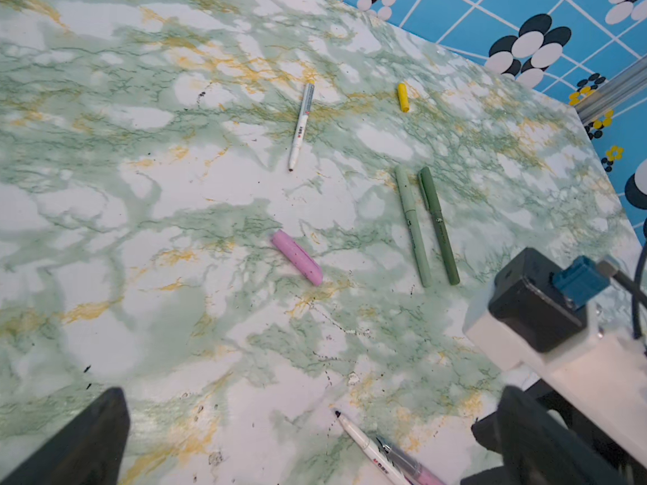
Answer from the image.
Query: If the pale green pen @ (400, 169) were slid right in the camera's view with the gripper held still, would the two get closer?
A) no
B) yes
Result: A) no
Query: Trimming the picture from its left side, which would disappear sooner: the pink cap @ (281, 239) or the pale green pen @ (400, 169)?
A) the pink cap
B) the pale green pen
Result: A) the pink cap
